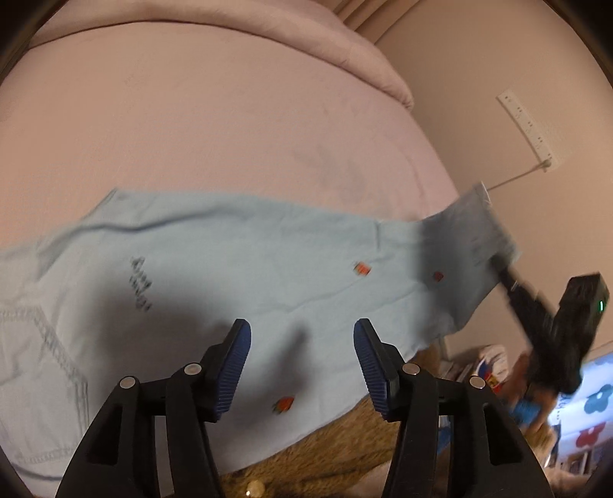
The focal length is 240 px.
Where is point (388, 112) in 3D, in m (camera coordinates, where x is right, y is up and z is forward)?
(0.211, 0.372, 0.477)

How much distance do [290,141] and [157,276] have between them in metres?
0.20

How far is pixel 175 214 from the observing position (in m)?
0.14

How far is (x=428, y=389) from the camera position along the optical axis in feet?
0.20

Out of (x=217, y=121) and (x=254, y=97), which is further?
(x=254, y=97)

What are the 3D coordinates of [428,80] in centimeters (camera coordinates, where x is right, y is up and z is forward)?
(64.6, 93.1, 81.6)

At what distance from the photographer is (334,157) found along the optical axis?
0.885ft

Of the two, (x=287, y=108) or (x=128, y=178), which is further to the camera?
(x=287, y=108)

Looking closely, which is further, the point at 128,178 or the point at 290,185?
the point at 290,185

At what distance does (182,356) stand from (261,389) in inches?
2.16

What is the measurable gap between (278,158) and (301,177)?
0.03 metres

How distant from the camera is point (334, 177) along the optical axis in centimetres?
25.4

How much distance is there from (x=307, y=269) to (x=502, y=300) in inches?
39.15

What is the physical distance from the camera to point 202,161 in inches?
6.76

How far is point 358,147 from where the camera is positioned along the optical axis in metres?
0.31

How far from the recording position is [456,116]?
78.7cm

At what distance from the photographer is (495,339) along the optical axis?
725 mm

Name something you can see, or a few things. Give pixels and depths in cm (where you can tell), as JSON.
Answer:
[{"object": "pink bed", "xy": [215, 114], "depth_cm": 19.5}, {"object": "white power strip", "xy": [528, 130]}, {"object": "brown rug", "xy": [345, 451]}, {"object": "folded pink duvet", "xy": [267, 34]}]
